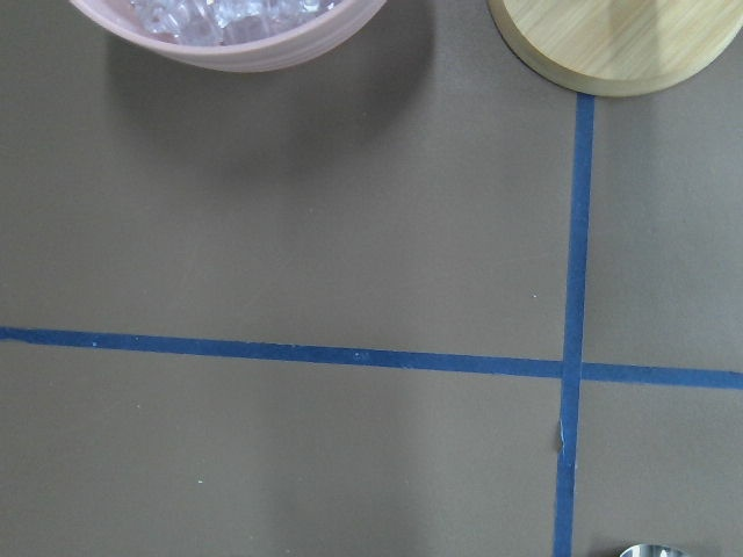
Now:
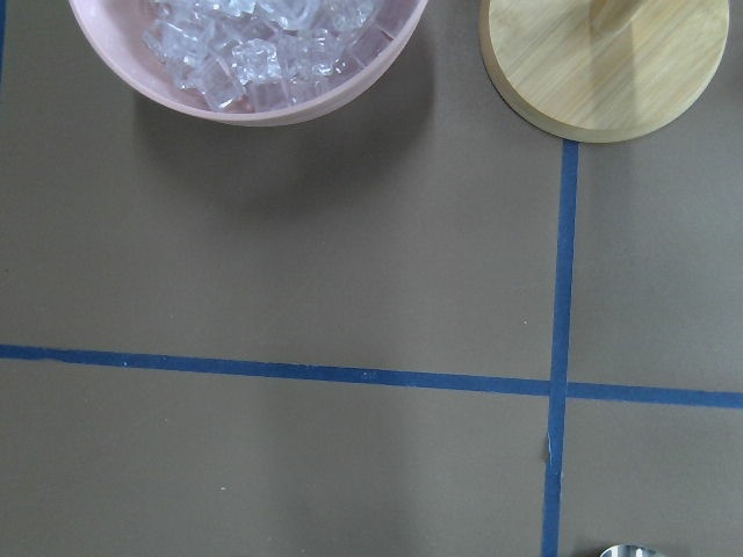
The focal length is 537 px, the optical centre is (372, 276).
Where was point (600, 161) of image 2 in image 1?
[619, 117]
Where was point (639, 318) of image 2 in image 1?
[662, 291]
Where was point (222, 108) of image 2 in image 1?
[195, 52]
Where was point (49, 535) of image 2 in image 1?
[11, 532]
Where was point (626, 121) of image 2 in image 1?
[648, 70]
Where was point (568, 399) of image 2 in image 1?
[582, 382]
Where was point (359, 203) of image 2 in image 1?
[351, 165]
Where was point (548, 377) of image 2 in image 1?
[560, 357]
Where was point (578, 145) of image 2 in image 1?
[594, 99]
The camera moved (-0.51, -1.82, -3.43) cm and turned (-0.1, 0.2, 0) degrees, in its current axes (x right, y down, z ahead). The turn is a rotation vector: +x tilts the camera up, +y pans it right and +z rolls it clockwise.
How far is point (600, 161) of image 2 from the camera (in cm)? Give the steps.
Same point in image 1: (619, 117)
Lens distortion: small
Corrected for the turn = (619, 117) rotated by (0.1, -0.2, 0) degrees = (617, 116)
Disparity in y = 116 - 161 = -45 px
Pixels from centre = 116 - 276 = -160 px
Depth = (focal length * move down - pixels from centre * move ahead) / disparity = (537 * (-1.82) - (-160) * (-3.43)) / (-45) = (-977.34 - 548.8) / (-45) = -1526.14 / (-45) = 33.9 cm
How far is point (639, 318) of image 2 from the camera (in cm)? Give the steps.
Same point in image 1: (662, 291)
Lens distortion: small
Corrected for the turn = (662, 291) rotated by (0.1, -0.2, 0) degrees = (660, 290)
Disparity in y = 290 - 318 = -28 px
Pixels from centre = 290 - 276 = 14 px
Depth = (focal length * move down - pixels from centre * move ahead) / disparity = (537 * (-1.82) - 14 * (-3.43)) / (-28) = (-977.34 - (-48.02)) / (-28) = -929.32 / (-28) = 33.2 cm
